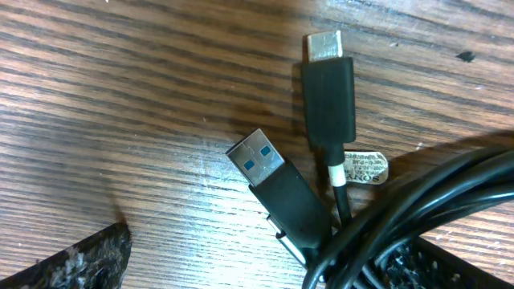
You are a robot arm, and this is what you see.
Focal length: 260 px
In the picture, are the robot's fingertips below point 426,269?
No.
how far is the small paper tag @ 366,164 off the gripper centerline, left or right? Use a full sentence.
The lateral shift required before the jaws line up with the small paper tag @ 366,164 is 3.5 centimeters right.
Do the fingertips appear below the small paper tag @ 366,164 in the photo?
Yes.
